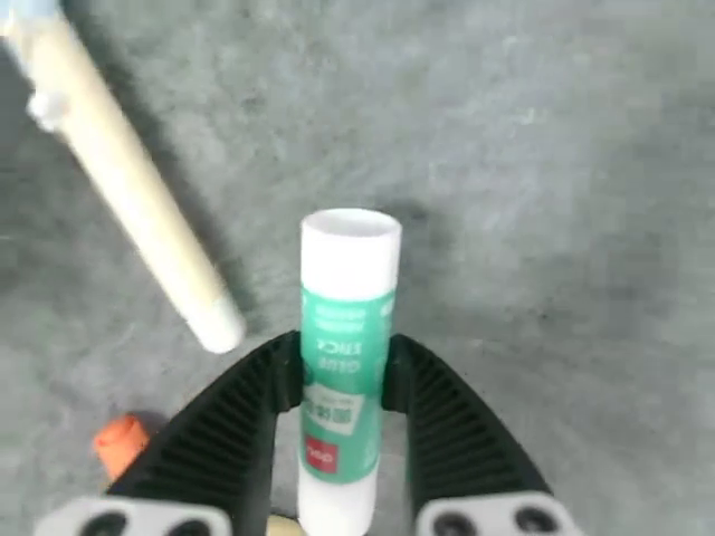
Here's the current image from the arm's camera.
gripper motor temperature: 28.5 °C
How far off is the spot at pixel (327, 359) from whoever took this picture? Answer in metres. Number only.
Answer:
0.113
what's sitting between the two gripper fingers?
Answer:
A green and white glue stick is between the gripper fingers.
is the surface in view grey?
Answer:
Yes, the surface is grey.
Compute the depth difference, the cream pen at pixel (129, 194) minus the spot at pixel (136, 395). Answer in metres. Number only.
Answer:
-0.038
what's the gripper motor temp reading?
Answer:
The gripper motor temperature reads 28.5 °C.
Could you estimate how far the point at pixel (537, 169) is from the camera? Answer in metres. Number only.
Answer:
0.126
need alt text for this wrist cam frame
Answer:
A gripper's black fingers on either side of a green and white glue stick, with a cream stick-shaped object and a small orange item on a grey surface.
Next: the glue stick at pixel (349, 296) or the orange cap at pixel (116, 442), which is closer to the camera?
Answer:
glue stick
